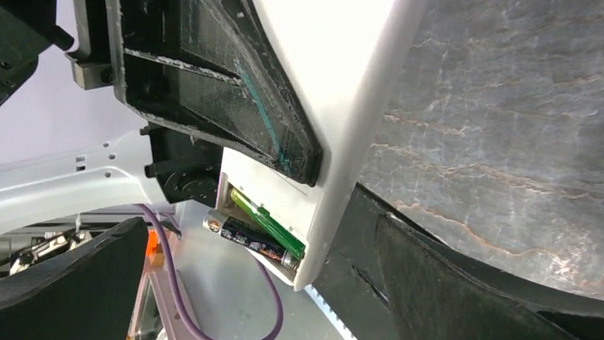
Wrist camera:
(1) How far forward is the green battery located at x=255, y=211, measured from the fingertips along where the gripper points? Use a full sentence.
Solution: Along the tool axis, the green battery located at x=255, y=211 sits beyond the tool tip by 0.010 meters.
